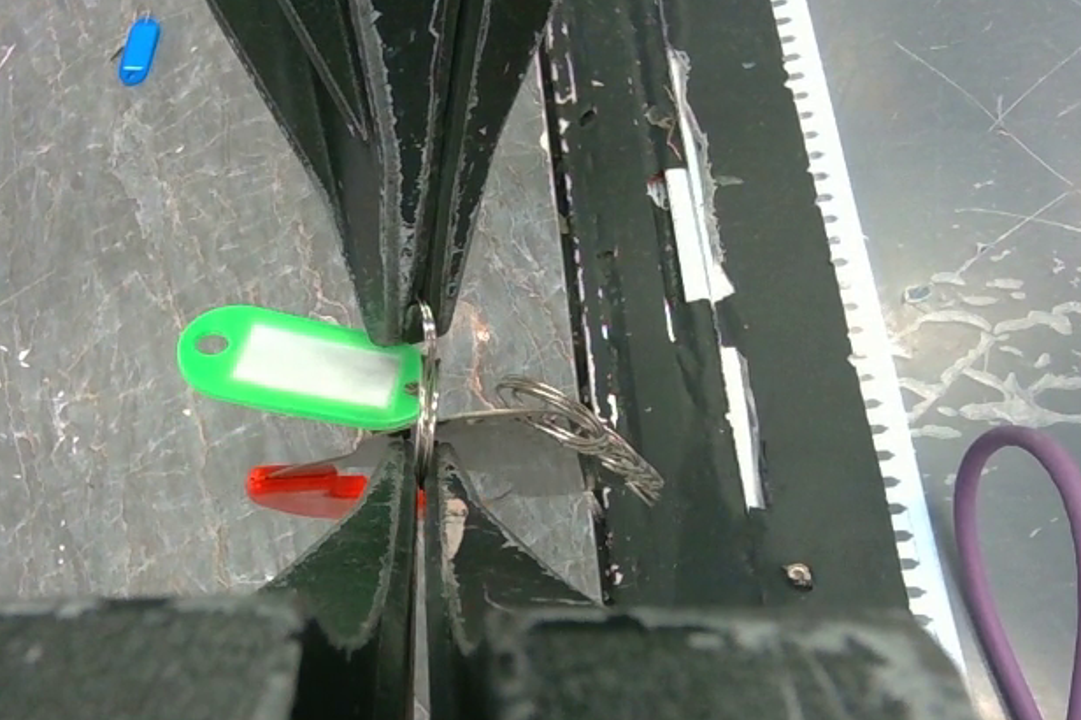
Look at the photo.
> Farther one, the blue key located at (137,55) or the green key located at (286,364)?
A: the blue key B: the green key
A: the blue key
> For a 2 inches opening, is the green key located at (286,364) narrow enough?
A: No B: Yes
B: Yes
> The green key located at (286,364), length end to end?
A: 2 inches B: 1 inch
A: 2 inches
> The blue key located at (137,55) is how far from the green key located at (286,364)?
A: 30 inches B: 51 inches C: 86 inches D: 17 inches
D: 17 inches
